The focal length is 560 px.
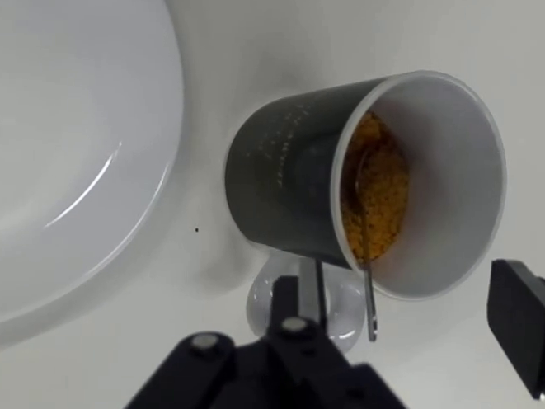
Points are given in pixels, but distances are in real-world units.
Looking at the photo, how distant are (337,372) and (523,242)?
1.086ft

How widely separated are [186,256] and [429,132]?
5.07 inches

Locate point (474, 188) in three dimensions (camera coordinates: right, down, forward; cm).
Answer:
(8.9, -0.7, 24.6)

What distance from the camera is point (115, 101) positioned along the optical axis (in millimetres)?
251

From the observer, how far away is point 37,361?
9.72 inches

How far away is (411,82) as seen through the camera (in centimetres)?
21.5

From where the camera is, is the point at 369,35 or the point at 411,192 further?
the point at 369,35

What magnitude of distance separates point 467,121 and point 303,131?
2.78 inches

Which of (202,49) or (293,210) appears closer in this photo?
(293,210)

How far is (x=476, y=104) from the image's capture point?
22.4cm

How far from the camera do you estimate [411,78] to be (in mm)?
208

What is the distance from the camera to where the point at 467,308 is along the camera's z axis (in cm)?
36.7

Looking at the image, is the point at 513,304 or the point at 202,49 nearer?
the point at 513,304

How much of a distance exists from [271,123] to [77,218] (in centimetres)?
9.4

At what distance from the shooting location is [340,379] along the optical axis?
0.098m

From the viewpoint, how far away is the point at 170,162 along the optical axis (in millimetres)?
255

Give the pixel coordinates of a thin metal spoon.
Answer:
[369,307]

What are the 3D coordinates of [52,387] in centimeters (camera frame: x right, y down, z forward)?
(-9.6, 8.1, 25.0)
